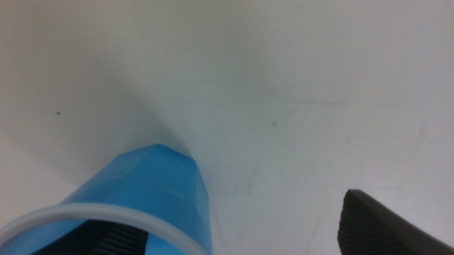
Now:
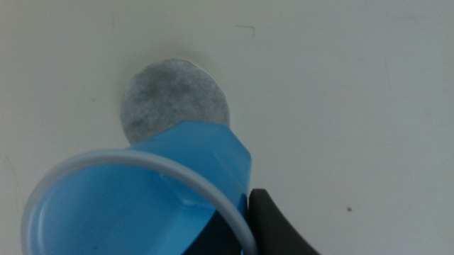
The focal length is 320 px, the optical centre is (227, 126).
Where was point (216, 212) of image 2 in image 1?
on the gripper
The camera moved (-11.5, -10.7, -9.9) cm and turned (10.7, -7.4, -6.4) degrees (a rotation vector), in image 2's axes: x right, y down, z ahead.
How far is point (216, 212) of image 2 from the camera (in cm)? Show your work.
Same point in image 1: it moves with the camera, so can't triangulate
Depth ≈ 9.8 cm
